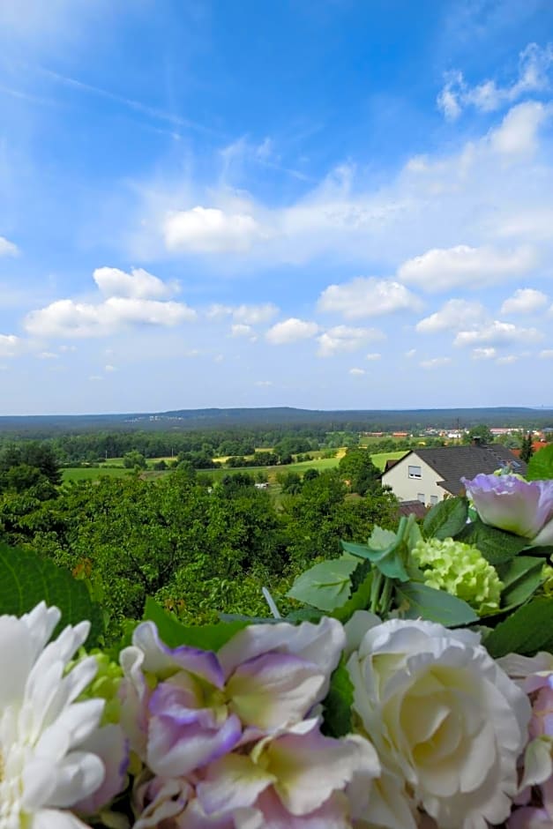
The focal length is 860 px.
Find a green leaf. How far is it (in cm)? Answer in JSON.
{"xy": [190, 631], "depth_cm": 44.6}
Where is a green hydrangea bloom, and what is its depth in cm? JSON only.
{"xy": [459, 572], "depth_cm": 45.9}
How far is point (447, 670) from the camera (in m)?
0.45
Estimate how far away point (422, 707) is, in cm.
44.8
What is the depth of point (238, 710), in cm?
44.5
